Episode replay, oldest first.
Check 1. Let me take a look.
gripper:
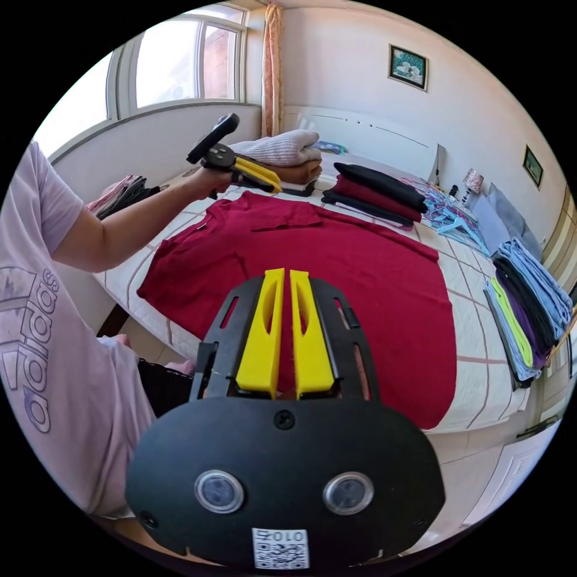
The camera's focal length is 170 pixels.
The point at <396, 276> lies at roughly 358 mm from the camera.
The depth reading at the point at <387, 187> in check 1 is 438 mm.
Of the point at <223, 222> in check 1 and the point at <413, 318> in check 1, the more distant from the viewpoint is the point at <223, 222> in check 1.
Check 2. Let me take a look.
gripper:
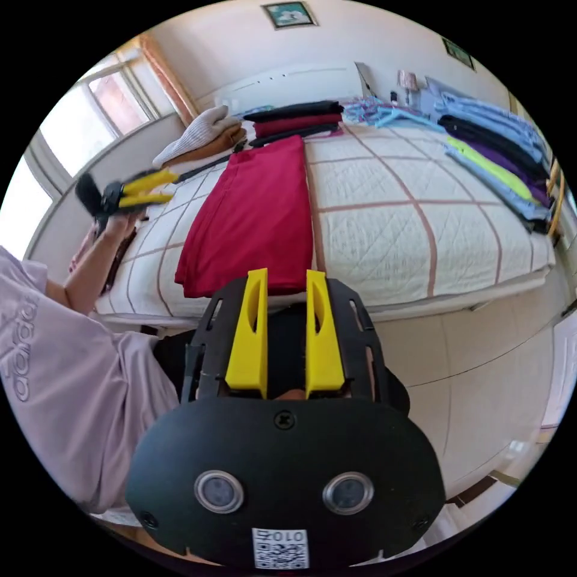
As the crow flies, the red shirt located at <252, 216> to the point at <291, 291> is 176 mm.
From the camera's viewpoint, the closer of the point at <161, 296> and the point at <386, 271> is the point at <386, 271>.
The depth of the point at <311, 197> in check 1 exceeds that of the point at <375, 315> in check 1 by 299 mm.
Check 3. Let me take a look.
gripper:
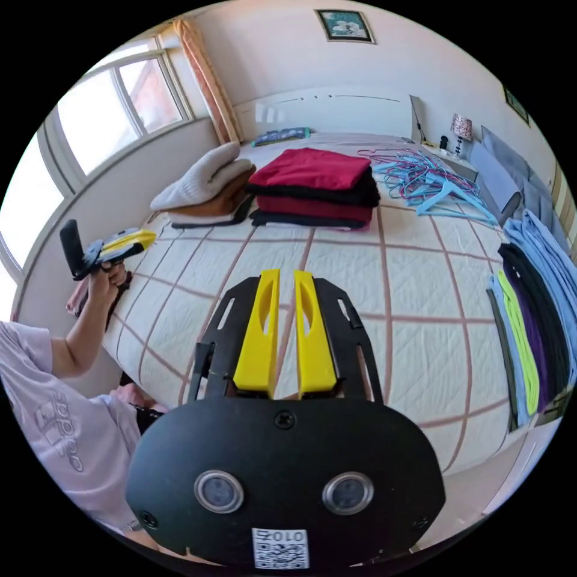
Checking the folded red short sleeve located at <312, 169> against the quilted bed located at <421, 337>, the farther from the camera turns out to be the folded red short sleeve.
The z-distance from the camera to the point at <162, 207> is 508 mm.
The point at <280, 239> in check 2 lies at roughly 273 mm from the camera.
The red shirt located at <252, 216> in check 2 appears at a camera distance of 313 mm.
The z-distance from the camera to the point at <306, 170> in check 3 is 378 mm.
